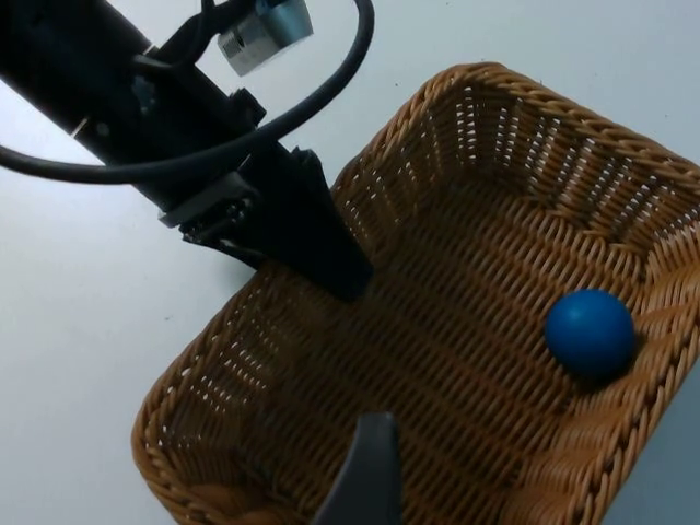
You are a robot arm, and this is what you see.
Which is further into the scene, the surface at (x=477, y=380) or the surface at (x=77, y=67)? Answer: surface at (x=477, y=380)
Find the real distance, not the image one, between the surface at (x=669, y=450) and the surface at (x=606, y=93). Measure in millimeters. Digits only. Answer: 240
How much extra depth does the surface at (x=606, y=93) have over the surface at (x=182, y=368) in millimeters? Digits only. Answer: 121
